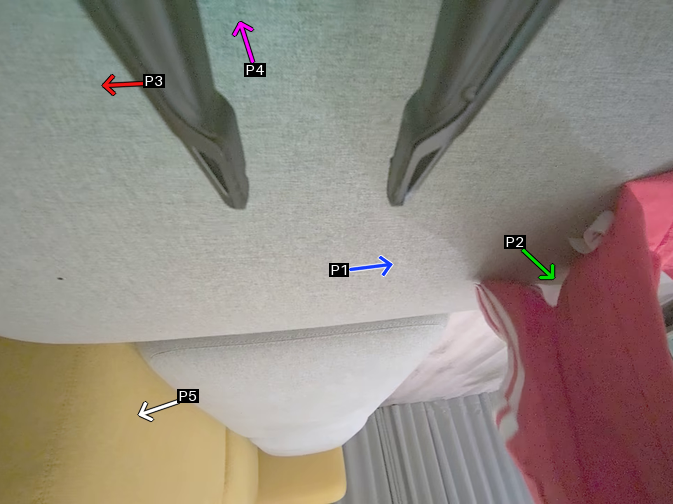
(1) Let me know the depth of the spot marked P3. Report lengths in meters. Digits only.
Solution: 0.140
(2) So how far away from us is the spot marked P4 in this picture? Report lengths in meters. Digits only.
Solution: 0.130
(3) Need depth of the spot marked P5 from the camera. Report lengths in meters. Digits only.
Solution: 0.643
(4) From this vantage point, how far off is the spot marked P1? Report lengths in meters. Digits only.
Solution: 0.288
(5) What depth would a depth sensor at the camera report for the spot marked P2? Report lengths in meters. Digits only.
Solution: 0.359
